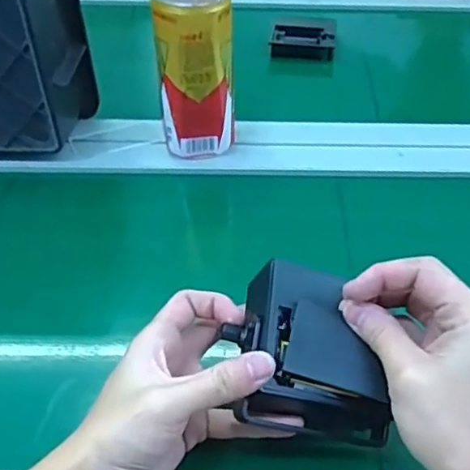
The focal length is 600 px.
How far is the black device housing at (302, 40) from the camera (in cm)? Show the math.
Opposite edges: (269, 41), (335, 45)
Physical size ≈ 8.1 cm
Size in pixels = √((335 − 269)² + (45 − 41)²) = 66 px
Distance = focal length × physical size / size in pixels = 600 × 8.1 / 66 = 73.6 cm
